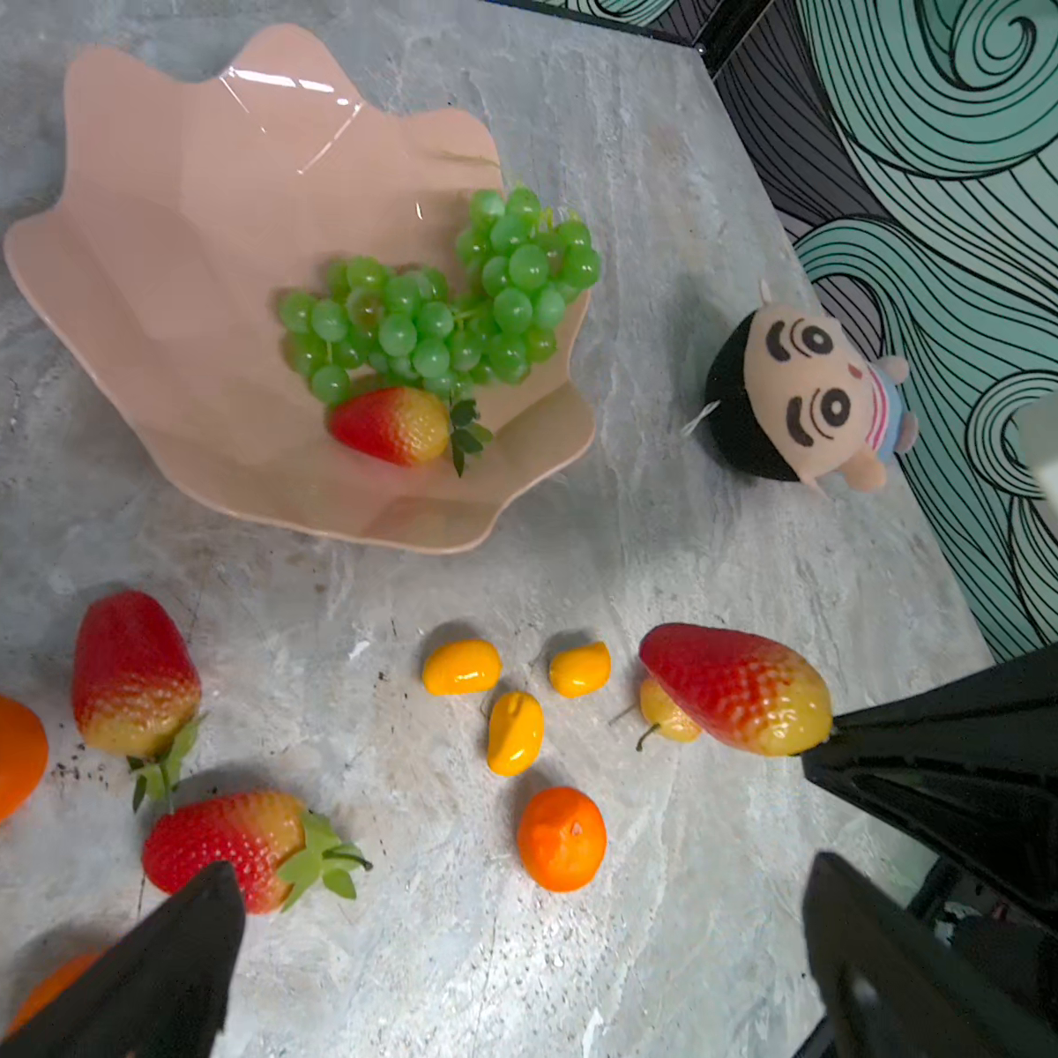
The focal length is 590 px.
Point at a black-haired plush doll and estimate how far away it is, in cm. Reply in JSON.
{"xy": [806, 409], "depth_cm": 37.4}
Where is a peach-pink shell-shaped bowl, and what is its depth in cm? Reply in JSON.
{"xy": [242, 178], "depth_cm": 29.8}
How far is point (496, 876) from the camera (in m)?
0.280
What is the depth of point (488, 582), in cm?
32.2
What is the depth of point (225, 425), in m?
0.255
